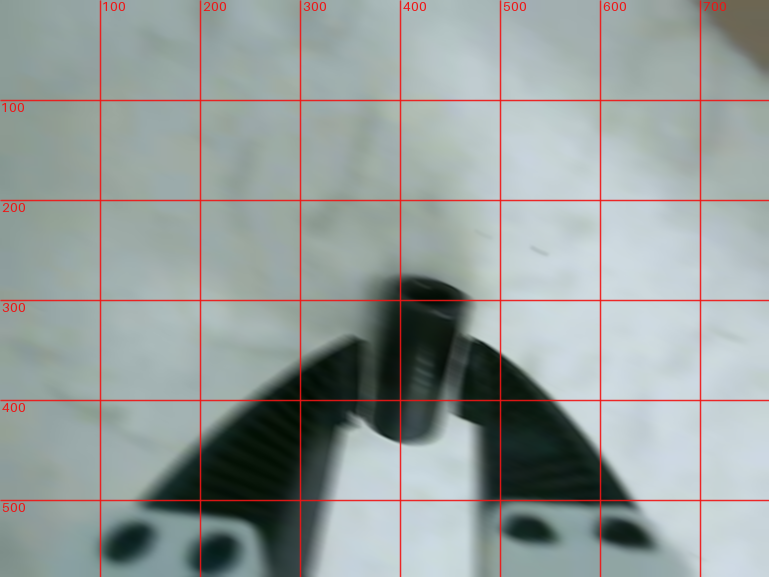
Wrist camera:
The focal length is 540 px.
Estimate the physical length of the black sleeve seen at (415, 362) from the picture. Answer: 4 centimeters.
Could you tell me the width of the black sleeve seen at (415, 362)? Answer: 2 centimeters.
